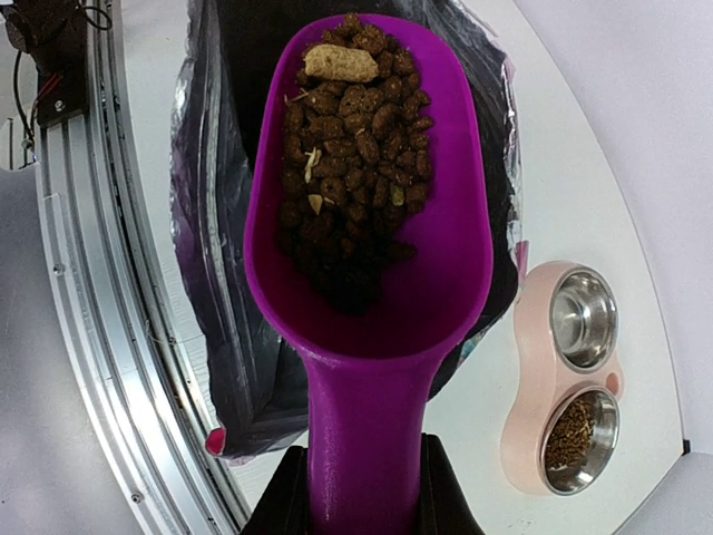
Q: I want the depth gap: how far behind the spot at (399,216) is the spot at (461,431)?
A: 28.7 centimetres
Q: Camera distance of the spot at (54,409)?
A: 29.1 centimetres
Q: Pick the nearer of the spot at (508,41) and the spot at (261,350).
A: the spot at (261,350)
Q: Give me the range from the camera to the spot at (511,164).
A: 11.1 centimetres
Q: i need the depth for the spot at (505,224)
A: 10.8 centimetres
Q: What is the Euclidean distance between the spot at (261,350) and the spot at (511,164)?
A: 10.4 centimetres
